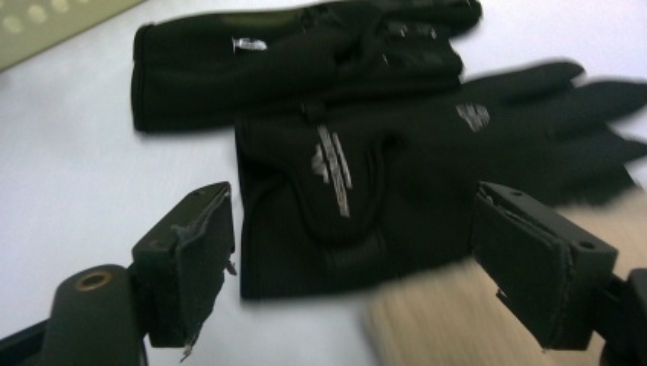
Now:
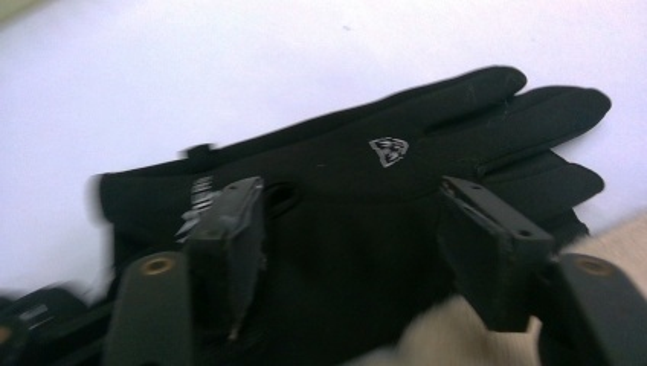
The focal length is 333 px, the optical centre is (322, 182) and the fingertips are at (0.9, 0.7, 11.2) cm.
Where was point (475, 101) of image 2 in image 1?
[541, 86]
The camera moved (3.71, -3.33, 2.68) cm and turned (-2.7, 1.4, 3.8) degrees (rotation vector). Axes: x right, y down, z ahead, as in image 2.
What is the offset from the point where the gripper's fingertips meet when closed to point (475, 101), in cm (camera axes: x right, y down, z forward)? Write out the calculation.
Match in image 1: (541, 86)
Lens distortion: small
With the camera's turn undone = (541, 86) rotated by (2.7, -1.4, -3.8) degrees = (526, 56)
Disparity in x = 526 - 475 = 51 px
Pixels from centre = 526 - 322 = 204 px
Depth = (focal length * move right - pixels from centre * move ahead) / disparity = (333 * 3.71 - 204 * 2.68) / 51 = (1235.43 - 546.72) / 51 = 688.71 / 51 = 13.5 cm
Right of the camera = (x - centre x) * depth / focal length = (475 - 322) * 13.5 / 333 = 6.2 cm
Down from the camera = (y - centre y) * depth / focal length = (101 - 182) * 13.5 / 333 = -3.3 cm
Offset = (right, down, depth) - fingertips = (6.2, -3.3, 13.5) - (0.9, 0.7, 11.2) = (5.3, -4.0, 2.3) cm
Between the fingers? no
